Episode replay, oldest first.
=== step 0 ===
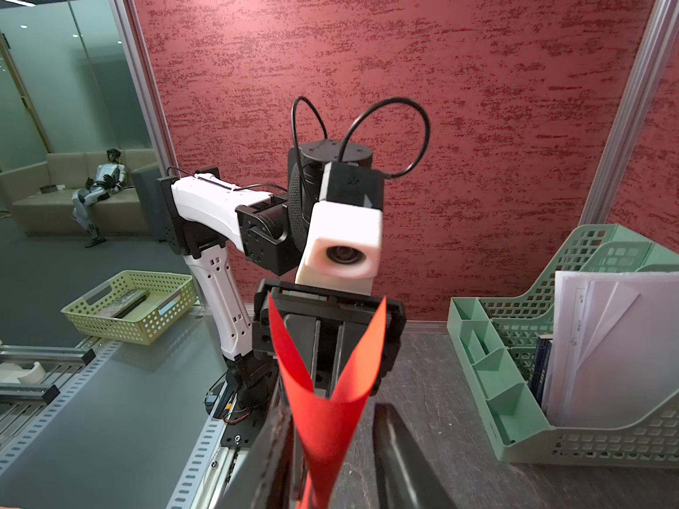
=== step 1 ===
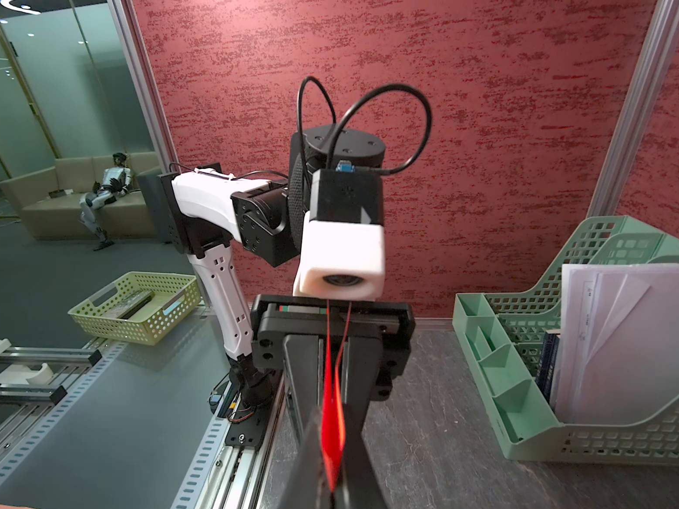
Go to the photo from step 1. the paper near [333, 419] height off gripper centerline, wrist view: up: 1.4 cm
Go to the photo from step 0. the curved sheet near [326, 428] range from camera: 7.3 cm
